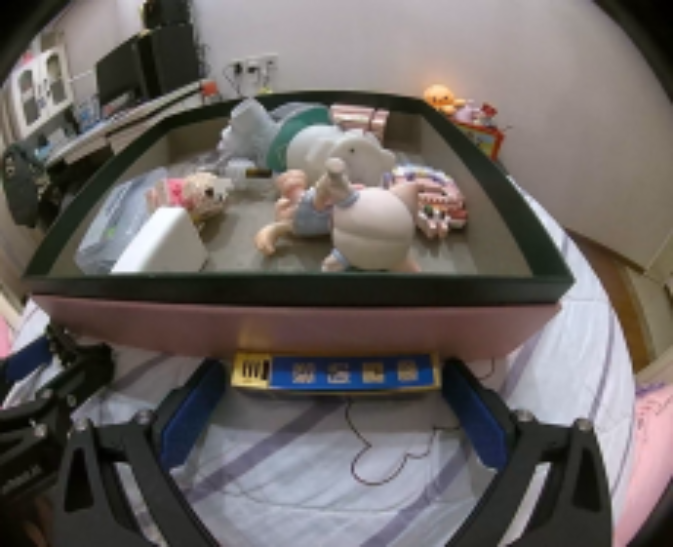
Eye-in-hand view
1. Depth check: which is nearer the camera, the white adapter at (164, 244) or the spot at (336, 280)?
The spot at (336, 280)
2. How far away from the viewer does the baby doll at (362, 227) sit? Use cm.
11 cm
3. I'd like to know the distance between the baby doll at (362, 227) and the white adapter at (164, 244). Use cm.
9 cm
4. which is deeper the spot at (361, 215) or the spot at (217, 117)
The spot at (217, 117)
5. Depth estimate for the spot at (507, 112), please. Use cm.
82 cm
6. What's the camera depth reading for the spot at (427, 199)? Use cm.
13 cm
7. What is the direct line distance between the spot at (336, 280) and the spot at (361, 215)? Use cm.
5 cm
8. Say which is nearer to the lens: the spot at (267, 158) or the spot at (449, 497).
The spot at (449, 497)
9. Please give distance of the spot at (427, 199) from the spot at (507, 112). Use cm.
133 cm
